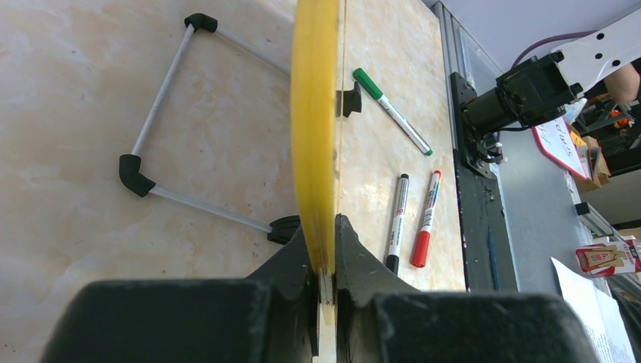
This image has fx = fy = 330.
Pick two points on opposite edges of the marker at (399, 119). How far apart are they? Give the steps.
True size ~ 14.4 cm
Edges: (355, 70), (431, 154)
Size in the image = sqrt((431 - 355)**2 + (154 - 70)**2) = 113 px
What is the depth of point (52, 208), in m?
0.162
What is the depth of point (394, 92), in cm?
42.7
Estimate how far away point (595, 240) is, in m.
0.776
